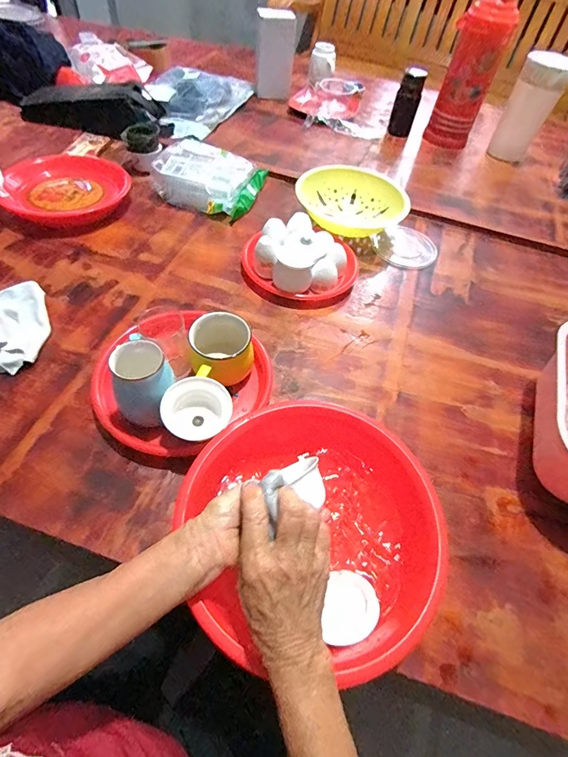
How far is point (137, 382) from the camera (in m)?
0.463
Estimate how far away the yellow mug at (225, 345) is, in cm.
56.3
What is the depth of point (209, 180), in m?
0.831
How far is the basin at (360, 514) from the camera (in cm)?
42.2
